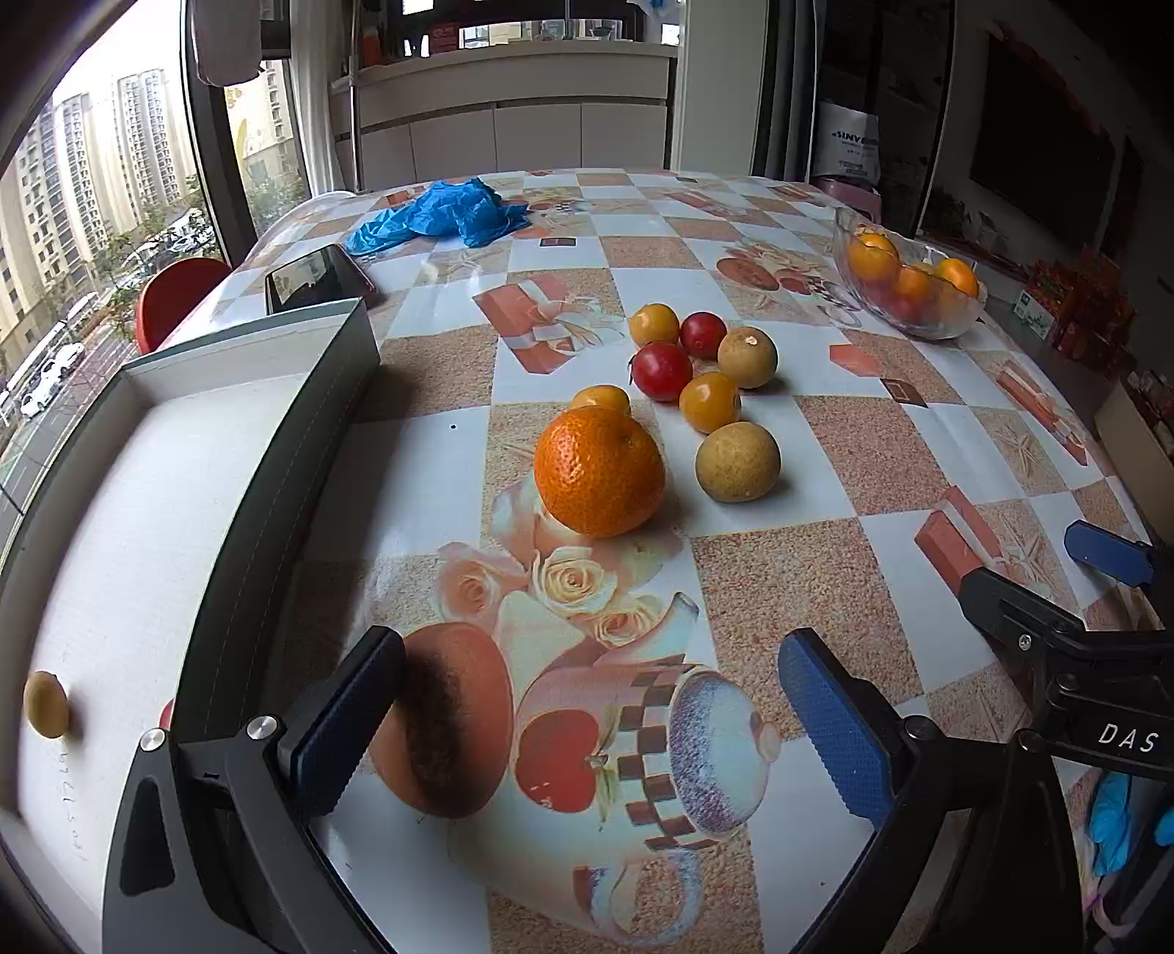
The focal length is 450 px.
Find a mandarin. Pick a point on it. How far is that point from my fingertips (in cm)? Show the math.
Where the fingertips would meet: at (591, 619), depth ≈ 13.1 cm
Mandarin: at (596, 465), depth ≈ 11.4 cm
Forward = object depth - fingertip depth = 11.4 - 13.1 = -1.7 cm
Right of the fingertips ≈ 0.1 cm
Down from the fingertips ≈ -4.4 cm
Straight-line distance = √(forward² + right² + down²) = √((-1.7)² + 0.1² + (-4.4)²) = 4.7 cm
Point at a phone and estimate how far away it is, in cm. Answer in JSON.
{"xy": [328, 273], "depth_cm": 26.0}
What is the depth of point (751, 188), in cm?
45.1
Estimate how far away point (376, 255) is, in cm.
29.5
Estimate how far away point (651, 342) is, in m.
0.168
